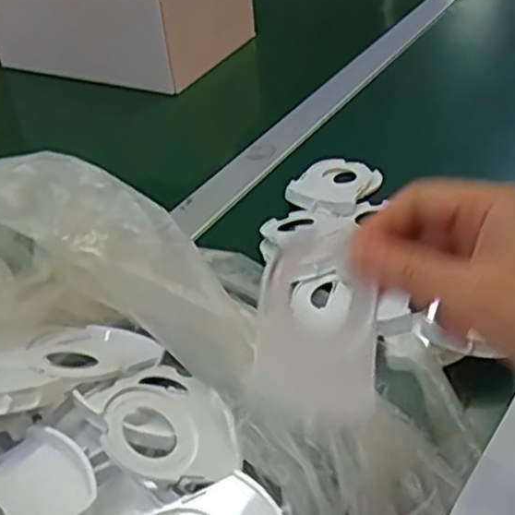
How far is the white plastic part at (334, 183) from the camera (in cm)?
61.4
